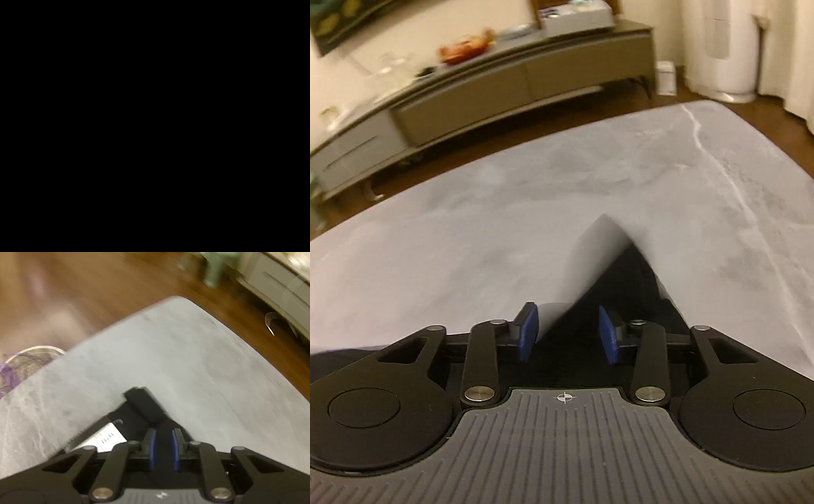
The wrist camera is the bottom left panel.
> The point at 67,290 or the long sideboard at pixel 295,294, which one's closer?
The long sideboard at pixel 295,294 is closer.
> What's the range from the camera to the point at 79,420, in mm?
About 206 mm.
> Camera distance of the round basket at pixel 19,372, in mm?
I'd say 450 mm.
> How do the point at 236,274 and the grey marble table at pixel 188,356 compare, which is closer to the camera?
The grey marble table at pixel 188,356 is closer to the camera.
> how much further back is the point at 61,329 compared to the point at 205,436
I need it in mm.
Looks like 653 mm.
> Tell me if the point at 89,315 is nearer to the camera than 2000 mm. (Y/N)
Y
> Work out how far the point at 199,436 is from the camera's viewpoint. I need it in mm.
212 mm or so.
